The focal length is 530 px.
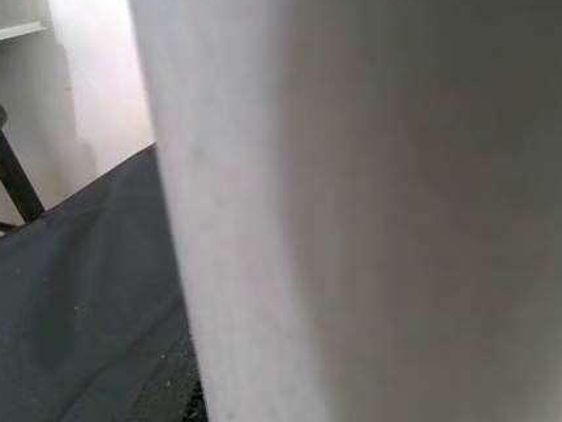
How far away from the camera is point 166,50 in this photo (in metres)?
0.052

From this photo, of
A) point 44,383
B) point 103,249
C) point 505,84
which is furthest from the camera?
point 103,249

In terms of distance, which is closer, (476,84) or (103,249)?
(476,84)

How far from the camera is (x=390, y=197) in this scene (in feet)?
0.154

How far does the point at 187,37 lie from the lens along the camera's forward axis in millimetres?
50

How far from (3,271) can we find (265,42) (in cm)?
39.2

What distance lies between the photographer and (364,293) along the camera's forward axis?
0.168ft

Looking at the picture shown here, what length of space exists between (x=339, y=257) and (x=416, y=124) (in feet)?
0.048

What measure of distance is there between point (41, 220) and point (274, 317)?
435 mm

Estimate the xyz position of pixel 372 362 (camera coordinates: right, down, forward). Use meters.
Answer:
(0.009, 0.016, 0.054)

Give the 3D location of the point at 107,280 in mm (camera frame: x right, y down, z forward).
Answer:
(-113, 46, 358)

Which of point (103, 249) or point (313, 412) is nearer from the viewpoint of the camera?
point (313, 412)

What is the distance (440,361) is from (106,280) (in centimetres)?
33.4

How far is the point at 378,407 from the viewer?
56mm

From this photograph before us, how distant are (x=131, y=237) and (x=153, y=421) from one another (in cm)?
35.1

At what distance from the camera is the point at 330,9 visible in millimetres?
43

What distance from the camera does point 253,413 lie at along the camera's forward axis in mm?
62

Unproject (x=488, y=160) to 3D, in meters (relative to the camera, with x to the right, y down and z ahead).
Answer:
(0.017, -0.004, 0.043)

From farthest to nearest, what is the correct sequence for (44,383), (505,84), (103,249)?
(103,249) → (44,383) → (505,84)

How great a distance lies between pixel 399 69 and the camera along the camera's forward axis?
4.2 centimetres

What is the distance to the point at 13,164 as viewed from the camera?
37.16 inches

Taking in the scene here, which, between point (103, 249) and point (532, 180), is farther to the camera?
point (103, 249)
